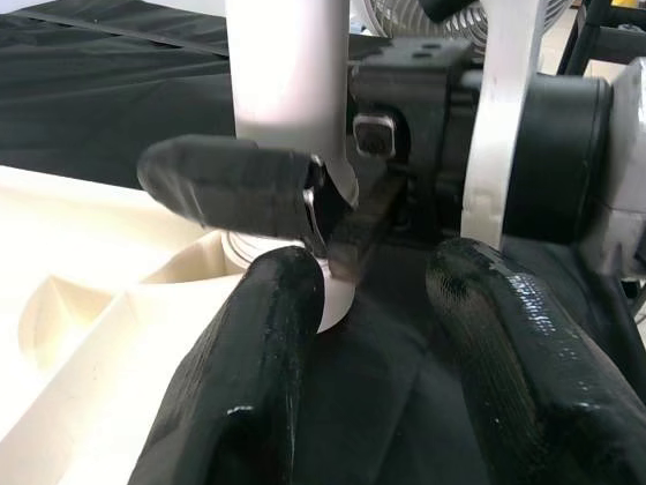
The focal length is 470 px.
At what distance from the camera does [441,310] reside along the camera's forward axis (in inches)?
3.73

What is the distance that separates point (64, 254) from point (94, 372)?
0.223 feet

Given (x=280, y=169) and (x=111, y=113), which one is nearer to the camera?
(x=280, y=169)

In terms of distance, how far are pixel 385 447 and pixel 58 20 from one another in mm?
560

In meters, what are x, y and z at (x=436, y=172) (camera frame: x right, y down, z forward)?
(0.029, -0.018, 0.122)

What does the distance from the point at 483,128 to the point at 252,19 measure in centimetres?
7.6

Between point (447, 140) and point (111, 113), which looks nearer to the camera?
point (447, 140)

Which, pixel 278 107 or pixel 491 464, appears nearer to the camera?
pixel 491 464

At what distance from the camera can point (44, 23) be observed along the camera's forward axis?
0.504 meters

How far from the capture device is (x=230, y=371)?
61 millimetres

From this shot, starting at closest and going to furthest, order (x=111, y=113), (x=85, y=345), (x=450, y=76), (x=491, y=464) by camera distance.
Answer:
1. (x=491, y=464)
2. (x=450, y=76)
3. (x=85, y=345)
4. (x=111, y=113)

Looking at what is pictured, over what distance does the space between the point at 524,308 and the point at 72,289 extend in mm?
177

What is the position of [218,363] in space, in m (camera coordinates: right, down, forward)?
(-0.014, 0.016, 0.063)

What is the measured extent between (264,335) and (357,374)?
0.134 m

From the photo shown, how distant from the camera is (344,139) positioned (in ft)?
0.513

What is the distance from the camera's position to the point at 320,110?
0.475ft

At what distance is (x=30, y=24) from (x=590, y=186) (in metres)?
0.580

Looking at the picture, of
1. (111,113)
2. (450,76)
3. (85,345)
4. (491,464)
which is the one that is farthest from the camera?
(111,113)

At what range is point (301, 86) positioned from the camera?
14.1cm

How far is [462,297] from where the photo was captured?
0.081m

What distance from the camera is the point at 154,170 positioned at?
129 mm

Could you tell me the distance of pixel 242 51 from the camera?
0.468ft

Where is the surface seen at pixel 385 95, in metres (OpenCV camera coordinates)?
(0.016, -0.038, 0.122)
